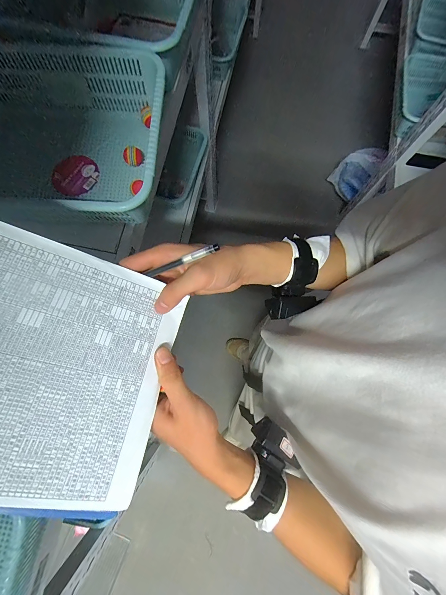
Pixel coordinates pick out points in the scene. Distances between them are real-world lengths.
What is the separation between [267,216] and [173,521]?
1619mm

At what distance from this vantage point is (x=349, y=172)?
135.4 centimetres

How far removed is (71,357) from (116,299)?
6.5 cm

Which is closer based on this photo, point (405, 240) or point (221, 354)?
point (405, 240)

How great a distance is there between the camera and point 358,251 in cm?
34.7

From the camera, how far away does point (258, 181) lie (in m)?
1.479

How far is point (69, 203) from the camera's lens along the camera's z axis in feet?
1.314

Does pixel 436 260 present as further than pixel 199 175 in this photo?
No

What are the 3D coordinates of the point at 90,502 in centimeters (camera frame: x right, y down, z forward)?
(-11.2, 17.3, 22.3)

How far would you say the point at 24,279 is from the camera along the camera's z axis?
9.15 inches

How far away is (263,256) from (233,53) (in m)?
1.123

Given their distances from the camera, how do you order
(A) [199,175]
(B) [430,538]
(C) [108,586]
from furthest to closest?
(C) [108,586] → (A) [199,175] → (B) [430,538]

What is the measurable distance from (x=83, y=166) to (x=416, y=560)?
27.03 inches

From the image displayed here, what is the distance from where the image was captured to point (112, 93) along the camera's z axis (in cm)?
51.2

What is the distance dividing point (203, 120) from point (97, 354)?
94.1 cm

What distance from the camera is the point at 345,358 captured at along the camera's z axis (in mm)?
230

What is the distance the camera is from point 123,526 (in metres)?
1.220

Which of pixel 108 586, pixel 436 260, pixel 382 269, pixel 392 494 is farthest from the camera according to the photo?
pixel 108 586

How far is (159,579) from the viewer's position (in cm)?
118.2

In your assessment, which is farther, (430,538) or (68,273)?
(68,273)

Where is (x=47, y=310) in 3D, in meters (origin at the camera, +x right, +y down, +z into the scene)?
(-0.156, 0.011, 0.235)

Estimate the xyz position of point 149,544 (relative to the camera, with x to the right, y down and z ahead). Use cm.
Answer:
(-34.0, 113.5, 121.7)
